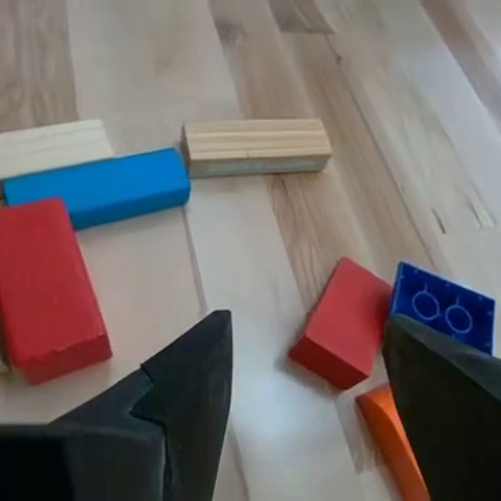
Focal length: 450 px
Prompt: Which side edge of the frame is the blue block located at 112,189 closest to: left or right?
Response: left

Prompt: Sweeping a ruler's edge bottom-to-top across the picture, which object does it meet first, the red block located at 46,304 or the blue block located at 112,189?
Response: the red block

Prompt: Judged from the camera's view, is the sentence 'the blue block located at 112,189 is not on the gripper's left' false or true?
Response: false

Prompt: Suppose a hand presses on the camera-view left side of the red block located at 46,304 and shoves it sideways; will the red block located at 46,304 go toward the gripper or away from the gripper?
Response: toward the gripper

